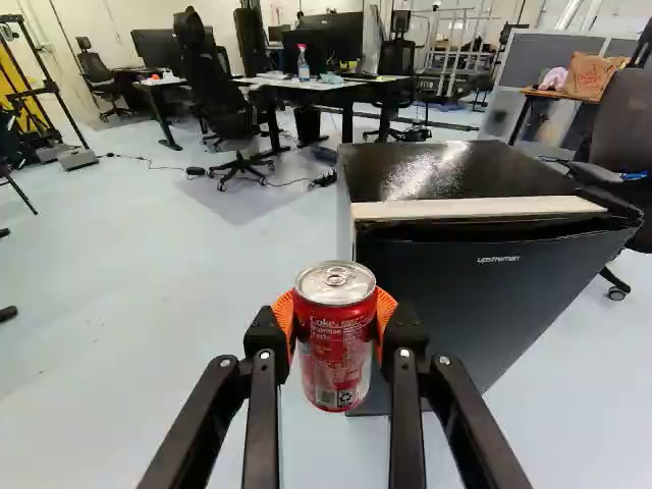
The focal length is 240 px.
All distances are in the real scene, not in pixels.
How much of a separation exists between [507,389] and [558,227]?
83.1cm

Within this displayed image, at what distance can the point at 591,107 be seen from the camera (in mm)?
2452

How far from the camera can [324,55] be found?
1.950m

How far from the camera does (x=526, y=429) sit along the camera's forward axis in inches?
32.32

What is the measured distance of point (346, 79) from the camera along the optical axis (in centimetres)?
187.7

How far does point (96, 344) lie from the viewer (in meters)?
1.066

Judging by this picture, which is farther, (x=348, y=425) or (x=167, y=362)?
(x=167, y=362)

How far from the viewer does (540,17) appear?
4880mm

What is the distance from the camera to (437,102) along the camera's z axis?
5.125 metres

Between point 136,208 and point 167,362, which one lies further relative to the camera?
point 136,208

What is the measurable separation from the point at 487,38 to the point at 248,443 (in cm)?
781.7

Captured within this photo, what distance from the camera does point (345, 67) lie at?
2.105m

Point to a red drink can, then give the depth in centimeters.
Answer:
(335,357), 14.9 centimeters

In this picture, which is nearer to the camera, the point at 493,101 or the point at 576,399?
the point at 576,399

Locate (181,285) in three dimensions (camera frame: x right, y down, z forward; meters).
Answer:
(-0.846, 0.174, 1.334)

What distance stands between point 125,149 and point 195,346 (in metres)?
3.711

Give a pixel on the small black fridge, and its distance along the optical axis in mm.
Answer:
[490, 294], 454 mm

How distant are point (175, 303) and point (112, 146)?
3707mm

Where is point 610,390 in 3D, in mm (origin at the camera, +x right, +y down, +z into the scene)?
(1071, 532, 903)
